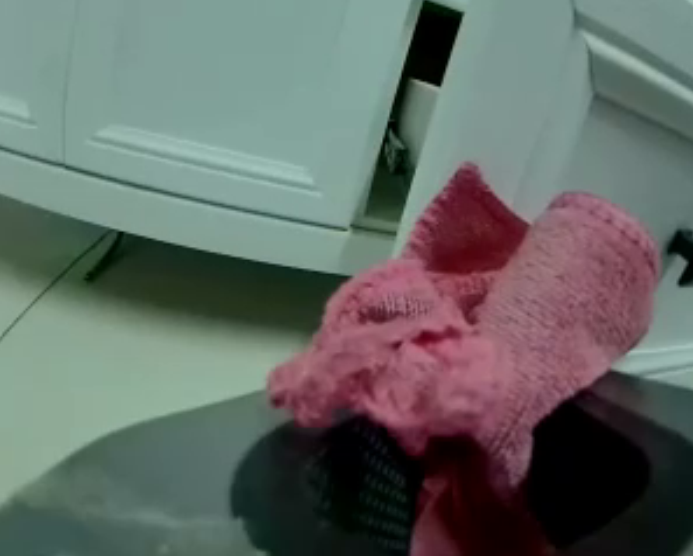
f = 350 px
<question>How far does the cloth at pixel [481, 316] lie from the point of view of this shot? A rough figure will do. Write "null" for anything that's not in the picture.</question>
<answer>7 centimetres</answer>
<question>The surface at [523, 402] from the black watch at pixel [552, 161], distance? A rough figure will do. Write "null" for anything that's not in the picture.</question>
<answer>null</answer>
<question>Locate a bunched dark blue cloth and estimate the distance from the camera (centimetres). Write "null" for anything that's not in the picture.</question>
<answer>null</answer>
